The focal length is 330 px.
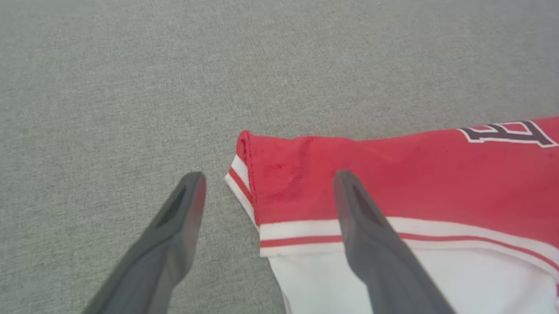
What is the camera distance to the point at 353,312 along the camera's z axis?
0.540ft

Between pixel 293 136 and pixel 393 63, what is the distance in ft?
0.380

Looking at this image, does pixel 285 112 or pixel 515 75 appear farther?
pixel 515 75

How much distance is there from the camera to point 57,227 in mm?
181

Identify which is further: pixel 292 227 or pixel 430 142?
pixel 430 142

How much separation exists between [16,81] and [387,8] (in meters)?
0.330

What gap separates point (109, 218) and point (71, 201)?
2.6 cm

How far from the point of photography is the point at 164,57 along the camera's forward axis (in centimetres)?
26.4

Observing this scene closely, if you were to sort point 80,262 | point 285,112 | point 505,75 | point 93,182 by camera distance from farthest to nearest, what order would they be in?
1. point 505,75
2. point 285,112
3. point 93,182
4. point 80,262

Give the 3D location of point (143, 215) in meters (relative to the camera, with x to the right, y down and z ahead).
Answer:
(-0.077, 0.033, 0.187)

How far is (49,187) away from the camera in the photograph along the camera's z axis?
194mm

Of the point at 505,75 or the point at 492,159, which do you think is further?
the point at 505,75

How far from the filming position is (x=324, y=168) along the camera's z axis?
0.195m

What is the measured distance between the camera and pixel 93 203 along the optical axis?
0.190 meters

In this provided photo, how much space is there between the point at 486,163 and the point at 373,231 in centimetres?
17.0

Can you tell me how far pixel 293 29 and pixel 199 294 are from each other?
0.230 meters

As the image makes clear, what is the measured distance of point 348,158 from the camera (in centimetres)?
20.0

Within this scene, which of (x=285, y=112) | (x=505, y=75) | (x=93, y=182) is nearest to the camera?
(x=93, y=182)

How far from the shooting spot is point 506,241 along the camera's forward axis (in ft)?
0.586

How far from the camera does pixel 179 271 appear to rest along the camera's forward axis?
0.279 feet

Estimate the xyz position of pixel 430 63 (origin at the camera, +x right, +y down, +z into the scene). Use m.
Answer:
(0.128, -0.080, 0.275)

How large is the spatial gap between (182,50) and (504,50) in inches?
11.25

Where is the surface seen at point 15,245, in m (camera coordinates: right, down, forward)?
(-0.144, 0.048, 0.175)
